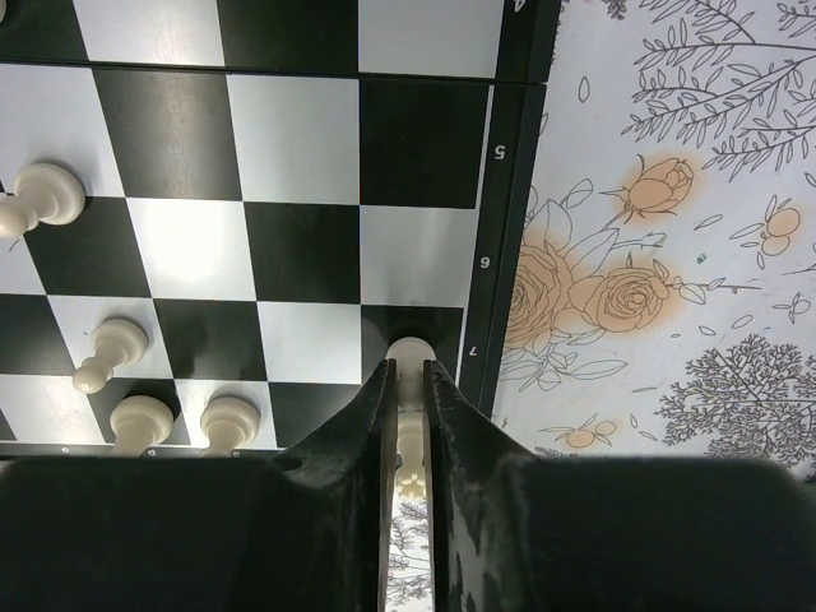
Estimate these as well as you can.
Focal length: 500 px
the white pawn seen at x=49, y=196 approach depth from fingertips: 2.0 cm.
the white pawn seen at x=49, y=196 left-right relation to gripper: Left.
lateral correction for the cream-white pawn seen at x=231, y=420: 5.9 cm to the left.
